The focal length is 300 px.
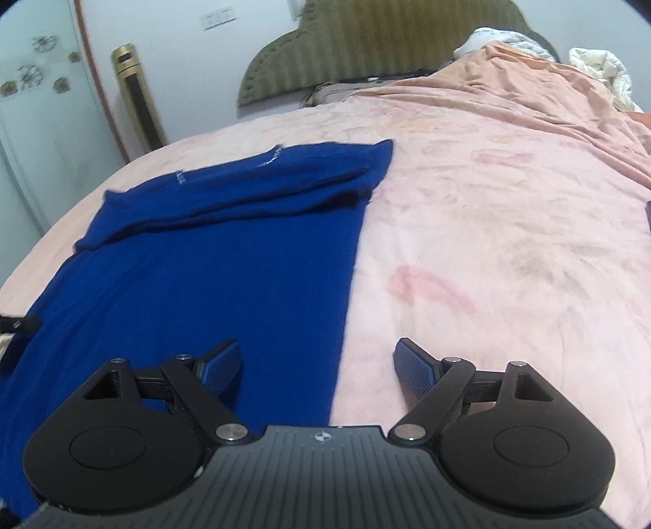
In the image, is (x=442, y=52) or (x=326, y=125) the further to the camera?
(x=442, y=52)

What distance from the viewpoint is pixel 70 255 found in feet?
1.165

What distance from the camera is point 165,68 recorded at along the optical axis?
1162 millimetres

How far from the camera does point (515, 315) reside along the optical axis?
0.477ft

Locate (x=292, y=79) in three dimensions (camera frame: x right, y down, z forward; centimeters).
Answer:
(-15.7, -96.5, 129.2)

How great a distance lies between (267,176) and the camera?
33.4 centimetres

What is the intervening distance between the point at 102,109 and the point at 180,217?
5.385 ft

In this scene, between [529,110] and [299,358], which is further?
[529,110]

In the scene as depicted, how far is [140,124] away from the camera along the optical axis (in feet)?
3.650

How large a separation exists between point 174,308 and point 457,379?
197mm

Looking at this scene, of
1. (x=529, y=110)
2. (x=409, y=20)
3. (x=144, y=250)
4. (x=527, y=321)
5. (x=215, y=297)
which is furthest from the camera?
(x=409, y=20)

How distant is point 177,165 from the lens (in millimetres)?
558

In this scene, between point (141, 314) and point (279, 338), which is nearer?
point (279, 338)

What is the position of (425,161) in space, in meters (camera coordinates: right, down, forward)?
(0.115, -0.125, 0.315)

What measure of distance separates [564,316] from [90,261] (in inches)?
18.72

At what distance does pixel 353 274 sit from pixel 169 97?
165.0 cm

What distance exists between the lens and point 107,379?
0.073m

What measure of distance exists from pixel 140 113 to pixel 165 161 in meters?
0.820

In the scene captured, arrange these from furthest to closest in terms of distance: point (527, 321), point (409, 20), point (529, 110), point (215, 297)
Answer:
1. point (409, 20)
2. point (529, 110)
3. point (215, 297)
4. point (527, 321)

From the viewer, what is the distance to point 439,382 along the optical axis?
3.14 inches

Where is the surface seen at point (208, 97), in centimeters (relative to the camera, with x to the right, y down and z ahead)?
(-60.8, -91.6, 131.4)

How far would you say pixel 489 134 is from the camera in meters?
0.352

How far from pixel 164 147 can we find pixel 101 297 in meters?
0.734
